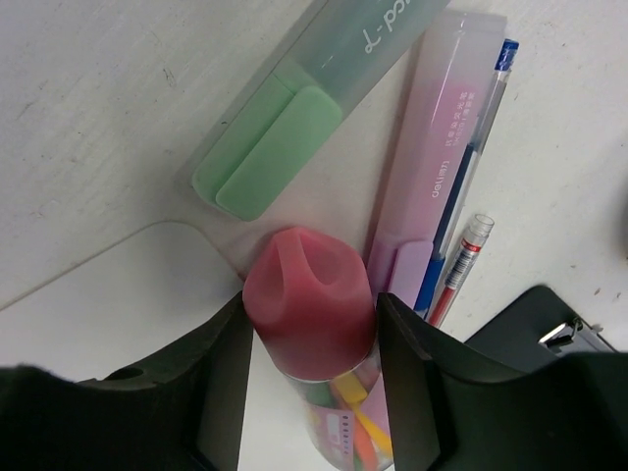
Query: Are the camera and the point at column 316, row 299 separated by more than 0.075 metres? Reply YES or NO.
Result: YES
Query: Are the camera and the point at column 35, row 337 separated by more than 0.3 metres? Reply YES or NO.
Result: NO
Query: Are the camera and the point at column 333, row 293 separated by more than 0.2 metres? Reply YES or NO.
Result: NO
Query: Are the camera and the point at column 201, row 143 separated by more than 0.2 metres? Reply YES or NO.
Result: NO
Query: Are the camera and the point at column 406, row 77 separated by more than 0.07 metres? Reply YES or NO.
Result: YES
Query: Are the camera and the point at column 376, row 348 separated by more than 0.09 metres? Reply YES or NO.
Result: YES
